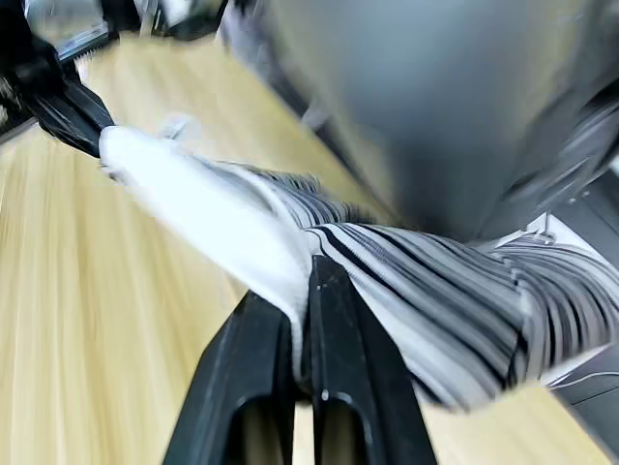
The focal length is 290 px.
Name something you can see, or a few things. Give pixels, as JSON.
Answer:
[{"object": "T-shirt", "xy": [465, 299]}]

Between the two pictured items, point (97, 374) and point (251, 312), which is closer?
point (251, 312)

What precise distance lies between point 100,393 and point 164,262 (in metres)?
0.21

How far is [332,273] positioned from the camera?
7.3cm

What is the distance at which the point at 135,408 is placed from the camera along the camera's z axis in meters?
0.40

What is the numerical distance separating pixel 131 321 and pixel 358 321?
1.696ft

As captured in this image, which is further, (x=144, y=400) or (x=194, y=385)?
(x=144, y=400)

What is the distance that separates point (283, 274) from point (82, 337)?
1.960ft

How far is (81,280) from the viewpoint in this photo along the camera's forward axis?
0.57 m

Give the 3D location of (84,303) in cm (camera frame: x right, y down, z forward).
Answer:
(-41.5, 10.1, 53.7)

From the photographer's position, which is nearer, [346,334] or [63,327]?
[346,334]

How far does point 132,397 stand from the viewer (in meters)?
0.41

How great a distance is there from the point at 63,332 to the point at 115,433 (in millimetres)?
247

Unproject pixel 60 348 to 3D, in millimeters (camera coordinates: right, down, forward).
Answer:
(-445, 177, 518)

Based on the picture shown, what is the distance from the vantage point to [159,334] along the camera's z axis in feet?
1.43

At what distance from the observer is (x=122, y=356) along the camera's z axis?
44.9 cm

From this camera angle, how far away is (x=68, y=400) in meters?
0.46

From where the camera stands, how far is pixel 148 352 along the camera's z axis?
0.43 metres
